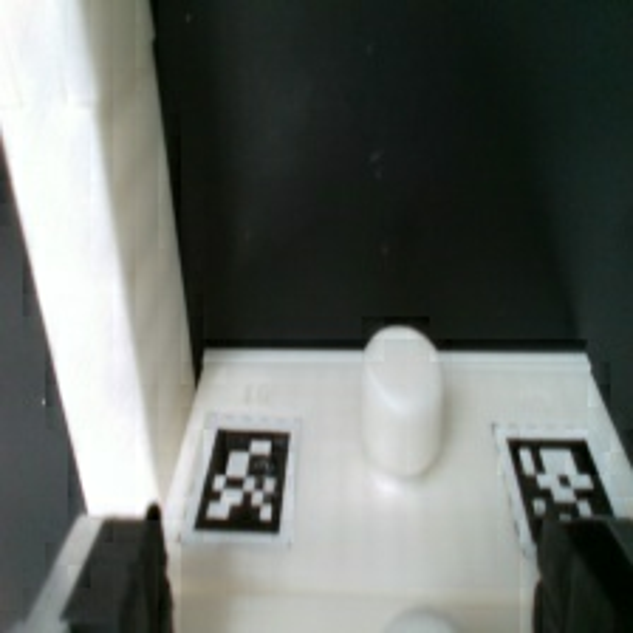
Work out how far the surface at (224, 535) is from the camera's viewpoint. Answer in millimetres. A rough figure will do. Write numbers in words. one hundred seven millimetres
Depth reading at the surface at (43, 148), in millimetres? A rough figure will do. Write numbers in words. eighty-seven millimetres
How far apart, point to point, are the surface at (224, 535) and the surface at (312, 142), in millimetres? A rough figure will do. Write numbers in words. fifty-nine millimetres
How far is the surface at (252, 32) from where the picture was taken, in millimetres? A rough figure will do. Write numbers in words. one hundred nine millimetres
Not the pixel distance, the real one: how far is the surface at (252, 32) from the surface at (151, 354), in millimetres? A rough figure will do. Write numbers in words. fifty-one millimetres
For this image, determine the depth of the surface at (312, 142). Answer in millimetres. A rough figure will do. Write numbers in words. one hundred sixteen millimetres
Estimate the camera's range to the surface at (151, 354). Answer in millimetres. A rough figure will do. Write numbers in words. one hundred ten millimetres
